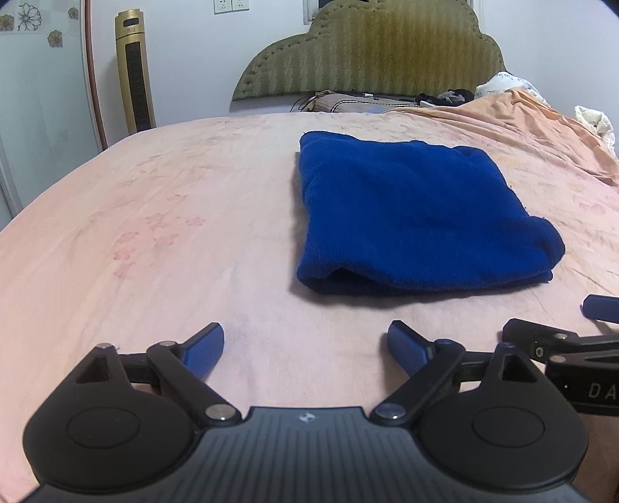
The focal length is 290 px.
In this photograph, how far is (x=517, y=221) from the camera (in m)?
0.192

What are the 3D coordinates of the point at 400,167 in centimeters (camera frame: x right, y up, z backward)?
(8.1, 7.8, -24.1)

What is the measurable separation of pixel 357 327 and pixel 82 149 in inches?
60.05

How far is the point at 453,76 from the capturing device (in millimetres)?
1338

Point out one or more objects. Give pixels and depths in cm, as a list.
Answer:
- gold tower fan [134,70]: 88.4 cm
- green padded headboard [371,50]: 122.3 cm
- folded blue fleece garment [410,217]: 20.8 cm
- pink bedsheet [154,217]: 25.8 cm

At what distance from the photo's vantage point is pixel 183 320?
0.521 feet

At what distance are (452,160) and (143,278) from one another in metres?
0.301

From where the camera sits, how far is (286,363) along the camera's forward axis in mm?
139

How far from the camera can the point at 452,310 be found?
0.164 meters

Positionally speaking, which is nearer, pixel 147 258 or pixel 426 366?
pixel 426 366

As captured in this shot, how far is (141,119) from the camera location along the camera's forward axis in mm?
1024

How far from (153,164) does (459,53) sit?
177.9 cm

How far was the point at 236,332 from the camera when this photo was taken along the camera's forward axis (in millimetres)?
154

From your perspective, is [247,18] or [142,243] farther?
[247,18]

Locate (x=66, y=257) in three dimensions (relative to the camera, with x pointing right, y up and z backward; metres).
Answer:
(-0.232, -0.003, -0.202)

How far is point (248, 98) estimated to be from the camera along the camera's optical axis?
1311mm

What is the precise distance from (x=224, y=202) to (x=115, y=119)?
146.5 cm
